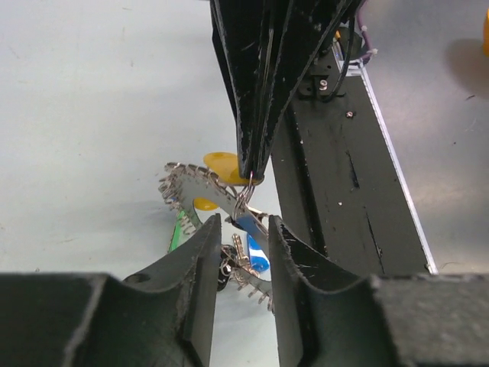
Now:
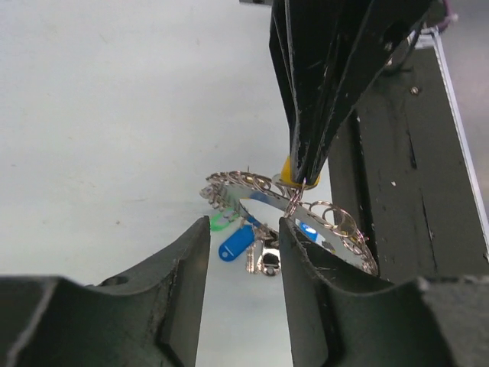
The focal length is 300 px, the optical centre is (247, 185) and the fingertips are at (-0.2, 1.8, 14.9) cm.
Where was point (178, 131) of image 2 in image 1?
[111, 157]
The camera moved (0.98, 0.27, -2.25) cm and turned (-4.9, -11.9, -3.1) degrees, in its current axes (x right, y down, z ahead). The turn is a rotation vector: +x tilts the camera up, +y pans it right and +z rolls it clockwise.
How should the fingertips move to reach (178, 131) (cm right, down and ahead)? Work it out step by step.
In image 1: (111, 157)
Lens distortion: small
Corrected for the turn = (111, 157) rotated by (4.9, 11.9, 3.1) degrees = (182, 128)
Disparity in x = 182 - 178 = 4 px, too small to triangulate
Estimated depth ≈ 38.2 cm
Right of the camera = (x - centre x) * depth / focal length = (178 - 247) * 38.2 / 300 = -8.8 cm
Down from the camera = (y - centre y) * depth / focal length = (131 - 185) * 38.2 / 300 = -6.9 cm
From the fingertips = (right, down, depth) - fingertips = (-8.8, -6.9, 38.2) - (-0.2, 1.8, 14.9) = (-8.6, -8.7, 23.3) cm
Between the fingers? no
